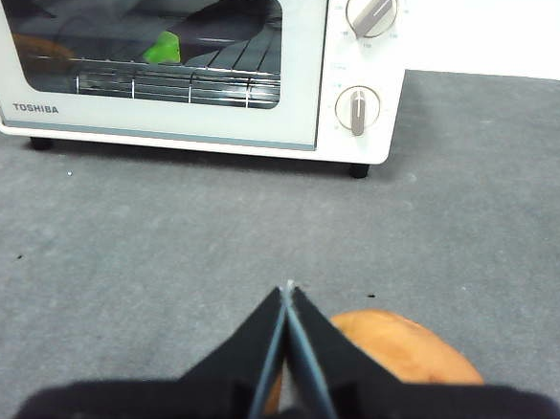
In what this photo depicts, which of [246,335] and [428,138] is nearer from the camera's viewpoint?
[246,335]

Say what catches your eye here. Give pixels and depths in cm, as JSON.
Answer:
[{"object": "eggplant", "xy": [163, 50], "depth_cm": 35.3}]

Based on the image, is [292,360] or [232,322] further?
[232,322]

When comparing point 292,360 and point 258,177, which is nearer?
point 292,360

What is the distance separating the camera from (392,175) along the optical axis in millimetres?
426

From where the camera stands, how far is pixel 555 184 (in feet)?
1.394

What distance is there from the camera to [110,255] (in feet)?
1.026

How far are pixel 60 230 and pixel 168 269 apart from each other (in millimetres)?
97

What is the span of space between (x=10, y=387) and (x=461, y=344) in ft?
0.832

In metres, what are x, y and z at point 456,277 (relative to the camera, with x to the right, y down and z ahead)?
(0.127, 0.049, 0.309)

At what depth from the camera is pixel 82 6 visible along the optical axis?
0.339m

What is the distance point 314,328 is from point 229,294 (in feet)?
0.633

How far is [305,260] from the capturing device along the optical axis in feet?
1.041

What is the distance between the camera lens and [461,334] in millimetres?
268

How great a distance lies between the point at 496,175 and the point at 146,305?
355 mm

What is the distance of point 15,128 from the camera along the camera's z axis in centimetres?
40.4

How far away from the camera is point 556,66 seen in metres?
0.683

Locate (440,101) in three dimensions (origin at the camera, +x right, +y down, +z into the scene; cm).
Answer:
(22.2, -14.9, 59.6)
